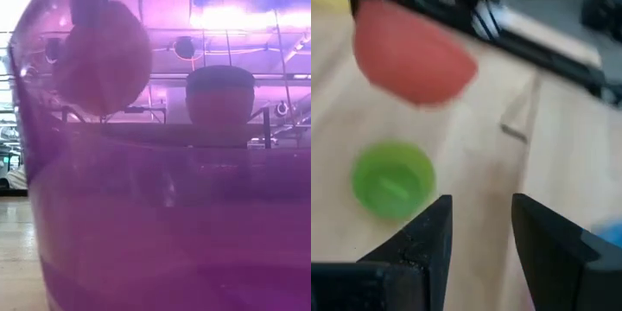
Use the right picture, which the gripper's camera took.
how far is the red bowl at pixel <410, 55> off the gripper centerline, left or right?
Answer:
About 0.051 meters left, I think.
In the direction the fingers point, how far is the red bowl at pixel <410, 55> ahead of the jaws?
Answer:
0.194 meters ahead.
